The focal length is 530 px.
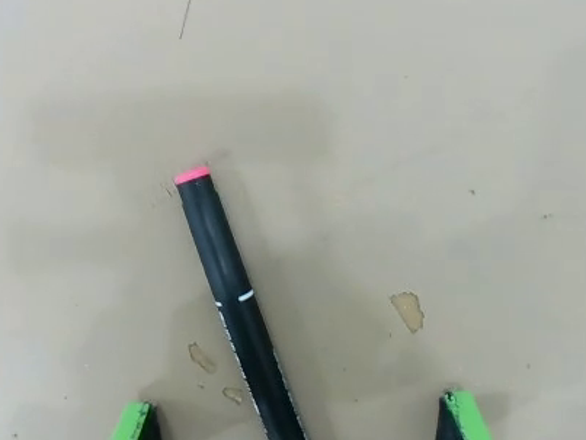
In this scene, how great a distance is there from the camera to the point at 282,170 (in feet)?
0.43

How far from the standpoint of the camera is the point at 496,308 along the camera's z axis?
0.14 metres

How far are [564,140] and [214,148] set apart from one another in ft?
0.31

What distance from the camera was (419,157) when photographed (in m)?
0.13

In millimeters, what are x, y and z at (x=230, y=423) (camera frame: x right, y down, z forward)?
(-18, 57, 141)

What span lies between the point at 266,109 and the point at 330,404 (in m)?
0.08

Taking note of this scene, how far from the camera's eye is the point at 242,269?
132 mm

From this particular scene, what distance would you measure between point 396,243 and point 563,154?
0.05 metres

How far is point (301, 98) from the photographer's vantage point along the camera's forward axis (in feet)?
0.42

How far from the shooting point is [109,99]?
12.8 cm

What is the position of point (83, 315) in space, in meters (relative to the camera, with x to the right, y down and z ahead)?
(-0.058, 0.026, 0.135)

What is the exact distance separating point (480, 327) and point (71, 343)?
0.376 feet

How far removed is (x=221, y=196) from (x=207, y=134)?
16 mm

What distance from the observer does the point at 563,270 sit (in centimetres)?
13.7

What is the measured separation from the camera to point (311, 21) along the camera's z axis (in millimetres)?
126

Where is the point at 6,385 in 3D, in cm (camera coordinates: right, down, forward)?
(-8.7, 4.9, 13.8)

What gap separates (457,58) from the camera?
128 millimetres

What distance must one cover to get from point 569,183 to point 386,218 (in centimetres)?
5.4
